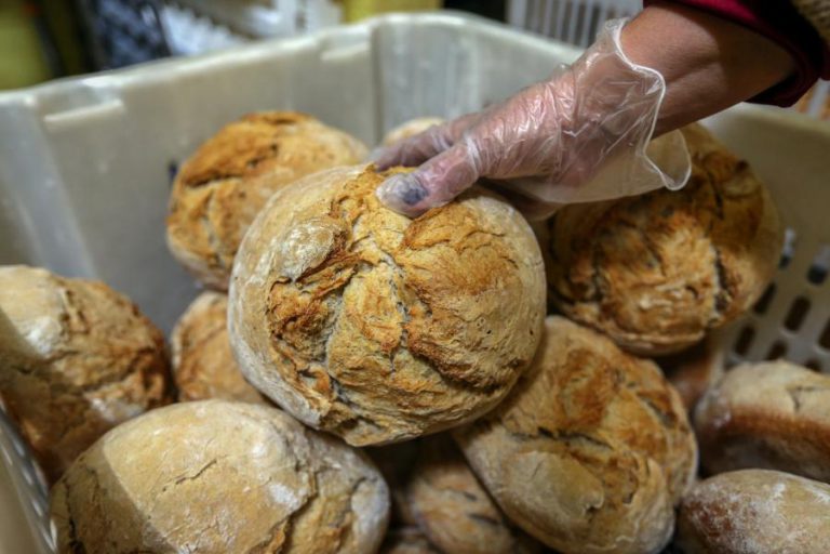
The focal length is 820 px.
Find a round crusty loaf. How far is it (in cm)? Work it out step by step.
Position in the image: (384, 306)
Edges: (230, 300), (544, 313)
Span in pixels = √((544 − 230)² + (313 − 300)²) = 314 px
Real span ≈ 18.7 cm
Distance = focal length × real span / span in pixels = 820 × 18.7 / 314 = 48.8 cm
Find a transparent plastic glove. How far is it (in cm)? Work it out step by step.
Position in the image: (549, 141)
Edges: (378, 188), (655, 115)
Span in pixels = √((655 − 378)² + (188 − 115)²) = 286 px
Real span ≈ 18.3 cm
Distance = focal length × real span / span in pixels = 820 × 18.3 / 286 = 52.5 cm
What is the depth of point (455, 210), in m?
0.496
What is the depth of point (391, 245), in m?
0.483
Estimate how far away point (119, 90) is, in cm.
67.8
